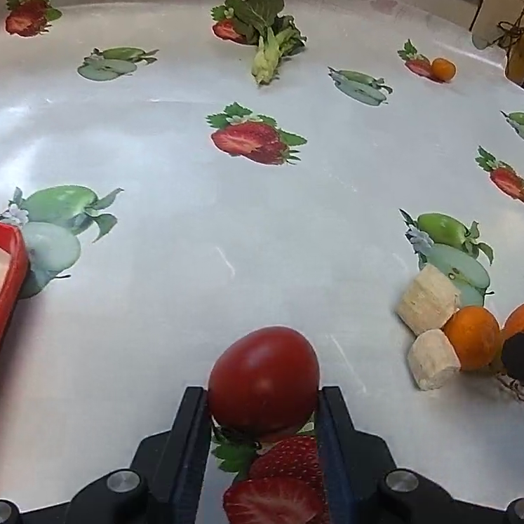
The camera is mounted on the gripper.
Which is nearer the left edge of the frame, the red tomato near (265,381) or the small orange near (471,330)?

the red tomato

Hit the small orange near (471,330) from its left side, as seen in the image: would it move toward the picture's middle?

no

